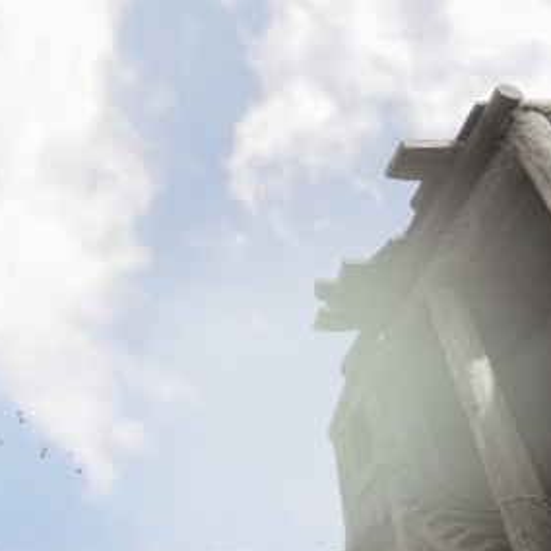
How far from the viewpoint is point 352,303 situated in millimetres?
10339

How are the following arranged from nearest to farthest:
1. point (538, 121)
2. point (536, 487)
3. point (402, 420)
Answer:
point (536, 487) < point (538, 121) < point (402, 420)

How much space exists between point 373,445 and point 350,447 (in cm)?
95

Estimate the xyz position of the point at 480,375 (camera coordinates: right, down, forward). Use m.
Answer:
(2.24, 1.18, 7.74)

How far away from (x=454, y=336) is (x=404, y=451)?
2158mm

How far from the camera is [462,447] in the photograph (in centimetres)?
1269

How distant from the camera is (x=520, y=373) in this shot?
10.7 metres

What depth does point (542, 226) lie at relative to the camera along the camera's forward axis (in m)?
9.73

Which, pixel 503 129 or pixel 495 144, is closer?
pixel 503 129

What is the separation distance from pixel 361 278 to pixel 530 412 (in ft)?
11.0

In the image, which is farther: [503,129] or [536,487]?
[503,129]

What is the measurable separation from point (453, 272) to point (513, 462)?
103 inches

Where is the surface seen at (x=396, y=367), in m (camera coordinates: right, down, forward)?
(1.73, 1.45, 10.01)

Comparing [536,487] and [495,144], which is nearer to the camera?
[536,487]

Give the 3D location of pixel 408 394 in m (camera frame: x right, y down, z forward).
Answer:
(1.96, 1.91, 10.31)

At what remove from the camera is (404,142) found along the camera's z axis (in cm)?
796

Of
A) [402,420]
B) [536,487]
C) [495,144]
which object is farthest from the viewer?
[402,420]

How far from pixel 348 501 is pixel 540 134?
6.75 metres

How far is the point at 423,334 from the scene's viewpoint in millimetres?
9488

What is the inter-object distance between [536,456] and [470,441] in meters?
2.80

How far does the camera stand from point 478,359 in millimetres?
7908

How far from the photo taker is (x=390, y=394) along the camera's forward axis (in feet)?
33.2

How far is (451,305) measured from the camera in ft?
28.2
